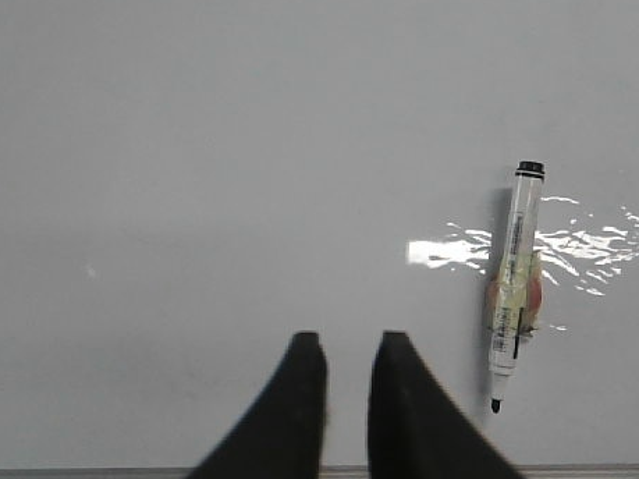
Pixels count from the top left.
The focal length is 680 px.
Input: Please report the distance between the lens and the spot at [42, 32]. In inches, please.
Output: about 16.3in
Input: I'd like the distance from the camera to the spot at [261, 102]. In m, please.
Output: about 0.407m
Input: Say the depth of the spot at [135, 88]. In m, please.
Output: about 0.411m
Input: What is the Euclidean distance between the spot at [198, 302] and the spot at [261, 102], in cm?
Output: about 12.3cm
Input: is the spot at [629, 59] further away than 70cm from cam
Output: no
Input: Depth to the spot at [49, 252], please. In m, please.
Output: about 0.409m
